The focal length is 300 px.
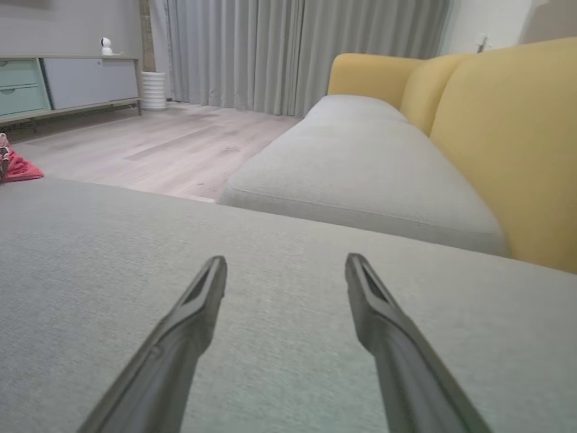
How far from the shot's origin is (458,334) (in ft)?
0.73

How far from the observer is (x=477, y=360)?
202mm

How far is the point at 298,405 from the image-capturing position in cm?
16.0

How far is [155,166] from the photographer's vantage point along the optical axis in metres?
1.64

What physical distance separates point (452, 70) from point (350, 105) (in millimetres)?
532

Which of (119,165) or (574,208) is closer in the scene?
(574,208)

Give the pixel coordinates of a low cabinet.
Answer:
(29, 85)

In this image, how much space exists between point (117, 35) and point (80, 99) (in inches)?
42.70

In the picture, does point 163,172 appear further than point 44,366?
Yes

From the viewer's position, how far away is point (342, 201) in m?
0.55

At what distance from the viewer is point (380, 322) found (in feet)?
0.25

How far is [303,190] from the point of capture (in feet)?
1.87

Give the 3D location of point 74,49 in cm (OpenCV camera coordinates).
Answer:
(-177.5, -139.3, 246.4)

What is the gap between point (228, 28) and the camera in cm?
348.0

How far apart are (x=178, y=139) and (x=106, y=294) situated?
86.36 inches

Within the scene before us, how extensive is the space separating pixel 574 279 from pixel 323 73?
11.571ft

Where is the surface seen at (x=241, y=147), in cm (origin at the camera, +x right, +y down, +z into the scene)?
(-33.8, -49.8, 218.1)

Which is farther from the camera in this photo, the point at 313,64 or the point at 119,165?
the point at 313,64
